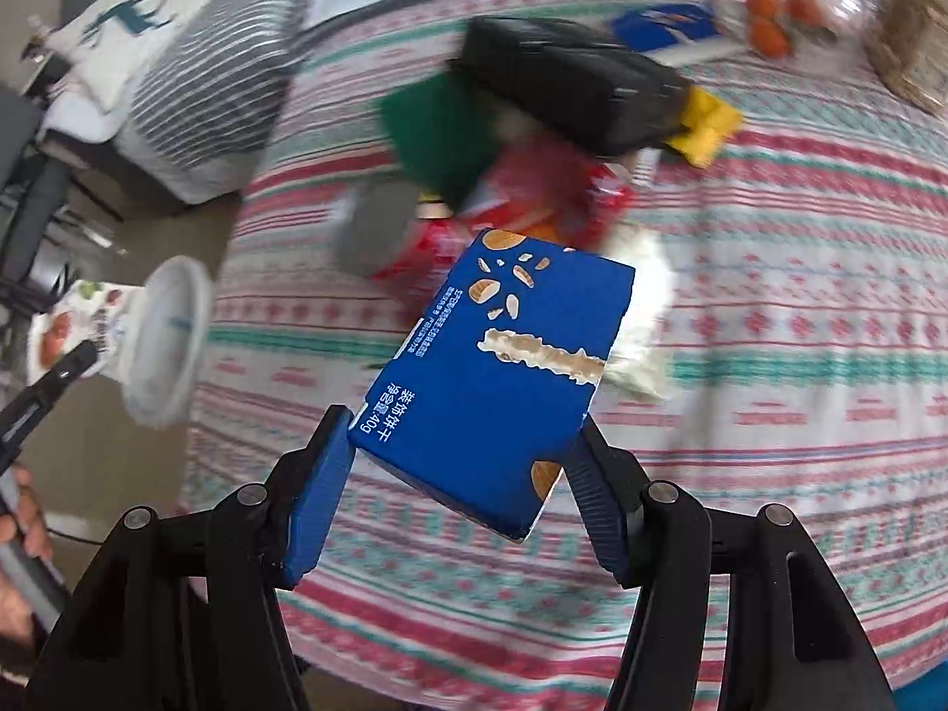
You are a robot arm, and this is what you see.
distance from camera to the blue box? 11.4 cm.
If I'm looking through this camera, how far away is the counter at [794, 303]? 17.2 cm.
Is the width of the blue box above 7 cm? No.
Say how far the blue box at [495, 371] is from the counter. 18.1 cm.
